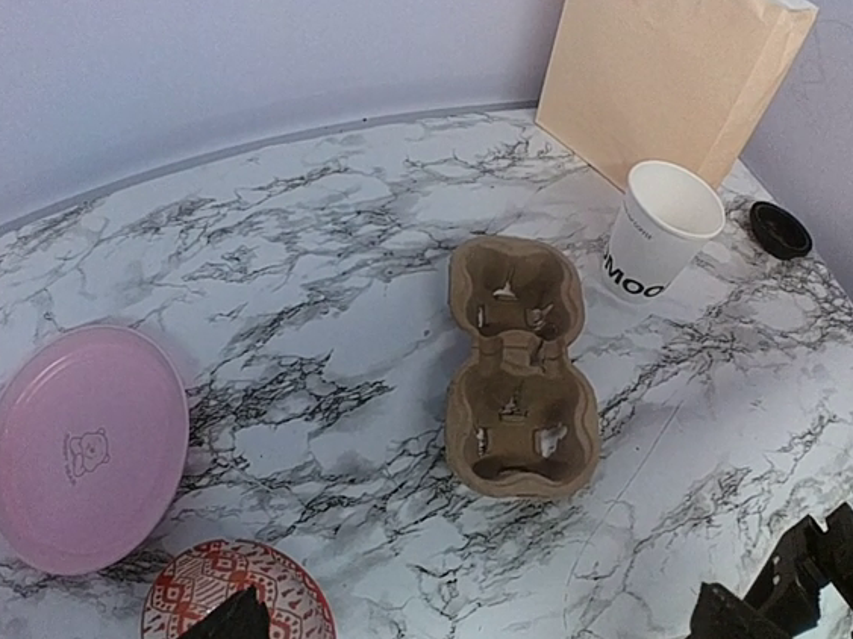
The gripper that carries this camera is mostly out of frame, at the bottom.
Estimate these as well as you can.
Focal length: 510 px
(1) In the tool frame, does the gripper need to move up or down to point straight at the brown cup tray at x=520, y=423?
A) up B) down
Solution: B
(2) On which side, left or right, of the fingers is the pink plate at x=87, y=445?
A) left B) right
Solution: A
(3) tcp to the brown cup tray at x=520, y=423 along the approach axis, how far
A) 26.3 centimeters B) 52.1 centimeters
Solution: A
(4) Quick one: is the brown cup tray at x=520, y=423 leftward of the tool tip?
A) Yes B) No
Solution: B
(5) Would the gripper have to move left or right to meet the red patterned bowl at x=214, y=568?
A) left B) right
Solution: A
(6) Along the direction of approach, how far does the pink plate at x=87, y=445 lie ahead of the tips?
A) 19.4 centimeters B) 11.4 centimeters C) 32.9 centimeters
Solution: A
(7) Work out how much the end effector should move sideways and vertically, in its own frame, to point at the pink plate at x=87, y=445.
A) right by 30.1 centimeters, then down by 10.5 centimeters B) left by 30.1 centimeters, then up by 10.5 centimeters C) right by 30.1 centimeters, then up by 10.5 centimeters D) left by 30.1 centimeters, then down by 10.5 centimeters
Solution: D
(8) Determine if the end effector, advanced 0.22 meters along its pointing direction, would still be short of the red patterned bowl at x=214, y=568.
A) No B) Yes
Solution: A
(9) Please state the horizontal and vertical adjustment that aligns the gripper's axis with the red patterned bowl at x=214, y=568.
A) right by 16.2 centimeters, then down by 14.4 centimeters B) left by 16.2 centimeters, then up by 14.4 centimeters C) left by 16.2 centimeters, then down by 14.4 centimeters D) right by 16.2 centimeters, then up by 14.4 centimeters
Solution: C
